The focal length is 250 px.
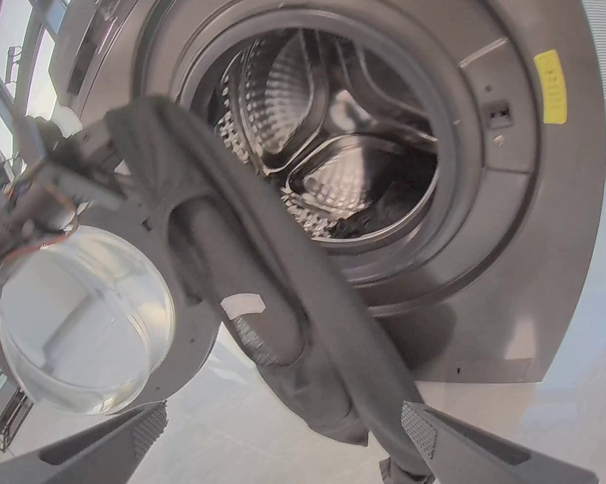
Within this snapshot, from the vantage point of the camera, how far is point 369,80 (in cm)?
41.6

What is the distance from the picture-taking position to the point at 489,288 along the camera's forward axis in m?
0.257

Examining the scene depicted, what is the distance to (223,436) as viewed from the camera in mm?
518

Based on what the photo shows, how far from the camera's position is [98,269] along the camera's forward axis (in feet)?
0.906

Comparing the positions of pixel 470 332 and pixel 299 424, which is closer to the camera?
pixel 470 332

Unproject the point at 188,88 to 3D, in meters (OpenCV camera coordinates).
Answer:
(-0.117, -0.168, 0.236)

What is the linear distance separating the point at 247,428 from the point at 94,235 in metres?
0.557

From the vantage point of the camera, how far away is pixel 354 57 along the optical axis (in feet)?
1.322

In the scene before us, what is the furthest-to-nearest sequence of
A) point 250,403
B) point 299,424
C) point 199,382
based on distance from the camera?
point 199,382
point 250,403
point 299,424

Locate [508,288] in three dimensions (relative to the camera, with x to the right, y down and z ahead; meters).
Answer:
(0.238, 0.045, 0.245)

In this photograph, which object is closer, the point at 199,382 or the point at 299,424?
the point at 299,424

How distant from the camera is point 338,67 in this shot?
42.0 centimetres

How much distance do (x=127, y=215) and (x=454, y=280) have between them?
0.430 metres

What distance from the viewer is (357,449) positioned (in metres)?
0.388

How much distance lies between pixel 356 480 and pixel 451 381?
0.260 meters

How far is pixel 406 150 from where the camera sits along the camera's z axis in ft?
1.592

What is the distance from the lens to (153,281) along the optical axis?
336 mm

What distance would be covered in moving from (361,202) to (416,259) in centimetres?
34.4

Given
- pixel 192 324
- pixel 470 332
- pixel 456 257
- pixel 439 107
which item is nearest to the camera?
pixel 439 107

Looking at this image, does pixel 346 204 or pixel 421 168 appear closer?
pixel 421 168

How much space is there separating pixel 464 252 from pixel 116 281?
433mm

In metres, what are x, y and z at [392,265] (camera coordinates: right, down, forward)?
(0.108, 0.026, 0.297)

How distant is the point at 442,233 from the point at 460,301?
103 millimetres
